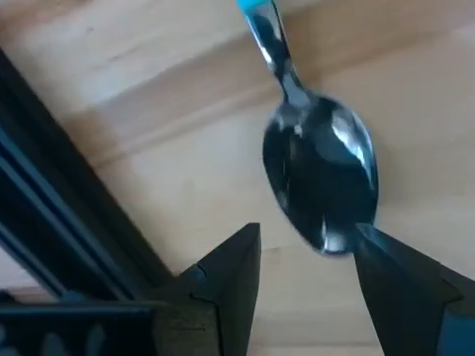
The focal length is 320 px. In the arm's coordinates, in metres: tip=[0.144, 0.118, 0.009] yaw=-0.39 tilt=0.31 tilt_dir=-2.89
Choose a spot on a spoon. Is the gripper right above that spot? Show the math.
Spoon: pixel (319, 156)
Where the gripper would land: (311, 227)
Error right in the image: about 0.001 m
Error up in the image: about 0.026 m
Image right, in the arm's axes = (cos(yaw), sin(yaw)) = (cos(-0.39), sin(-0.39)) = (0.925, -0.380)
Image up, in the arm's axes = (-sin(yaw), cos(yaw)) = (0.380, 0.925)
Move = error right * image right + error up * image up = 0.001 * (0.925, -0.380) + 0.026 * (0.380, 0.925) = (0.011, 0.024) m
Target = tip + move = (0.144, 0.118) + (0.011, 0.024) = (0.155, 0.142) m
Length of the move = sqrt(0.011^2 + 0.024^2) = 0.026 m
Lined up (within 0.02 m)? 0.026 >= 0.02, so no
